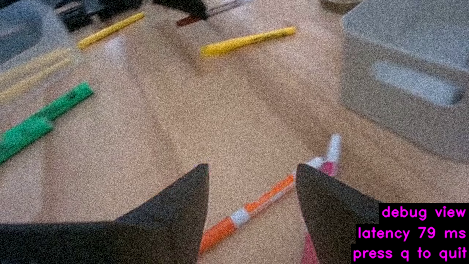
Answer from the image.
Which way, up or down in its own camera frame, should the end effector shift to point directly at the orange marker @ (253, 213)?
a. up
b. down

b.

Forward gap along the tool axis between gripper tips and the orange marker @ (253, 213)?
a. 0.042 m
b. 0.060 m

b.

